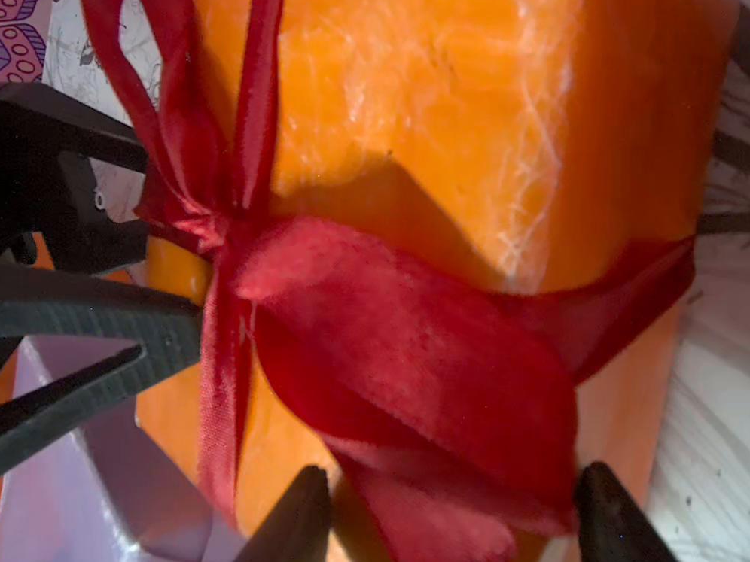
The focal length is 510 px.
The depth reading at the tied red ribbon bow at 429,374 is 7.3 cm.
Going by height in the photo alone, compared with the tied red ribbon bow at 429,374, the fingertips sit lower.
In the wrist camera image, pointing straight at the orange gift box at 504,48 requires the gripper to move up.
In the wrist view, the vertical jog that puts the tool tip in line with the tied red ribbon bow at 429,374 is 3.5 cm up.
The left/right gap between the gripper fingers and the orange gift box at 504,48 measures 0.7 cm right.
